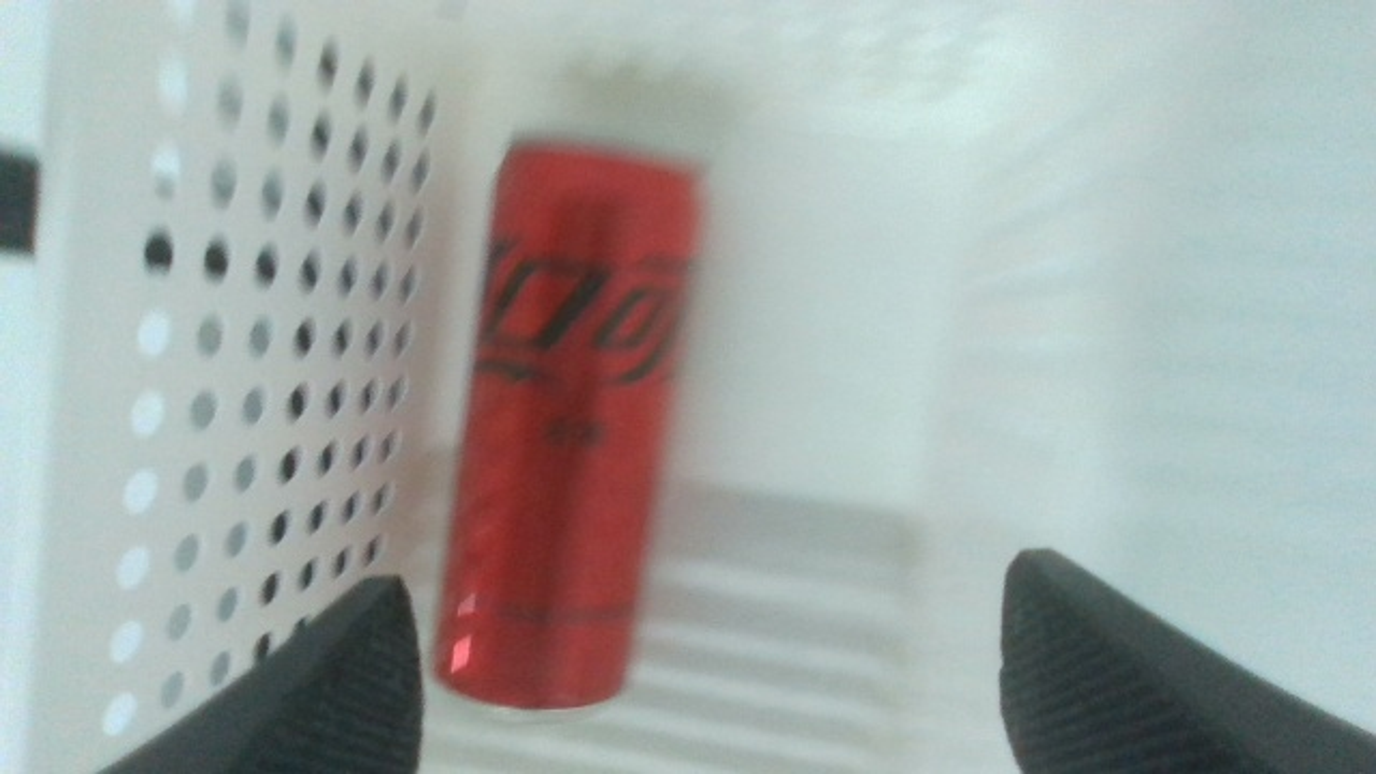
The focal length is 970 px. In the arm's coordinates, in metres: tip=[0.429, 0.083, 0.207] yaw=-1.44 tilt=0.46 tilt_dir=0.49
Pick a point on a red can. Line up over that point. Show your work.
Red can: at (572, 409)
Going straight down, the gripper lands at: (812, 507)
Error right in the image ~ -0.052 m
Error up in the image ~ 0.031 m
Image right, in the arm's axes = (cos(yaw), sin(yaw)) = (cos(-1.44), sin(-1.44)) = (0.130, -0.991)
Image up, in the arm's axes = (-sin(yaw), cos(yaw)) = (0.991, 0.130)
Move = error right * image right + error up * image up = -0.052 * (0.130, -0.991) + 0.031 * (0.991, 0.130) = (0.024, 0.056) m
Goal = tip + move = (0.429, 0.083) + (0.024, 0.056) = (0.453, 0.139) m
Distance to move = sqrt(0.024**2 + 0.056**2) = 0.061 m
Lined up already (within 0.02 m)? 0.061 >= 0.02, so no
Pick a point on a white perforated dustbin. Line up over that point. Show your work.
White perforated dustbin: at (237, 323)
Going straight down, the gripper lands at: (812, 507)
Error right in the image ~ -0.115 m
Error up in the image ~ 0.051 m
Image right, in the arm's axes = (cos(yaw), sin(yaw)) = (cos(-1.44), sin(-1.44)) = (0.130, -0.991)
Image up, in the arm's axes = (-sin(yaw), cos(yaw)) = (0.991, 0.130)
Move = error right * image right + error up * image up = -0.115 * (0.130, -0.991) + 0.051 * (0.991, 0.130) = (0.036, 0.121) m
Goal = tip + move = (0.429, 0.083) + (0.036, 0.121) = (0.465, 0.204) m
Distance to move = sqrt(0.036**2 + 0.121**2) = 0.126 m
Lined up already (within 0.02 m)? 0.126 >= 0.02, so no
